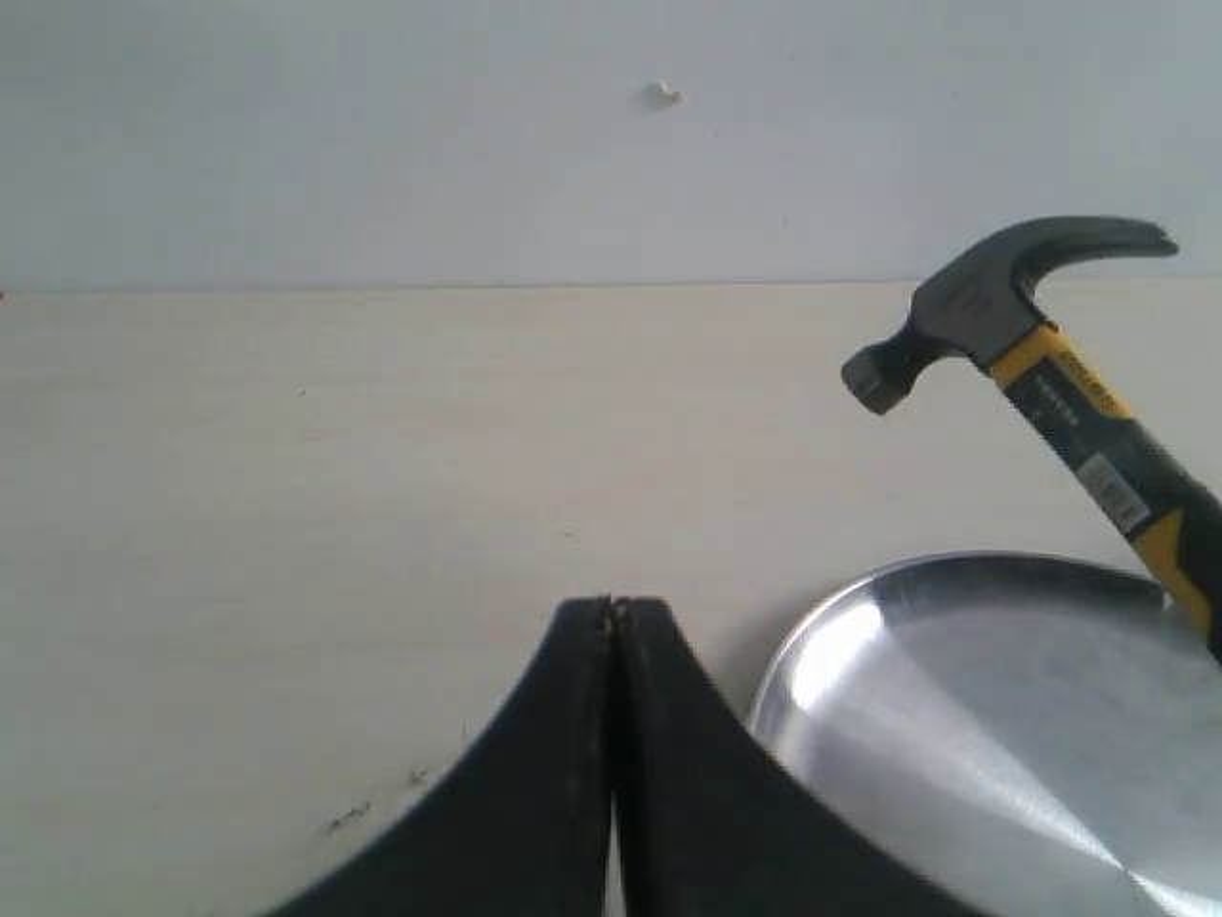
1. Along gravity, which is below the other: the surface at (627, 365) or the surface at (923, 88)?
It's the surface at (627, 365).
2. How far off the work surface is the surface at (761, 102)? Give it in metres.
It's 0.120 m up.
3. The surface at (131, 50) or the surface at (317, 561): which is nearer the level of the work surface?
It's the surface at (317, 561).
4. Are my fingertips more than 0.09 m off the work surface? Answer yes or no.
Yes
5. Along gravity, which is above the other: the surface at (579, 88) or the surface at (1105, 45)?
The surface at (1105, 45) is higher.
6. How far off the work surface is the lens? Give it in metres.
It's 0.296 m up.
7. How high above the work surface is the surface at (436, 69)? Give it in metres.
Its height is 0.136 m.
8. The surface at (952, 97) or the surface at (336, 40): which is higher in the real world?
The surface at (336, 40) is higher.
